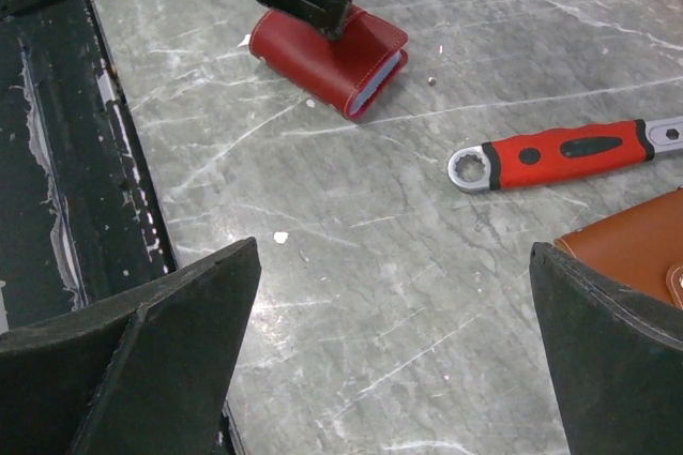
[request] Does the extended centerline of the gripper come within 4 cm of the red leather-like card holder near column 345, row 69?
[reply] no
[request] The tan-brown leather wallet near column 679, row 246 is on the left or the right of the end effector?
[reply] right
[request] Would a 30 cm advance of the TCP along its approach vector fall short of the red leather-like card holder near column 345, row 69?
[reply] no
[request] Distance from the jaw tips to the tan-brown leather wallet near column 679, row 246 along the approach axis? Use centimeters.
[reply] approx. 7.1 cm
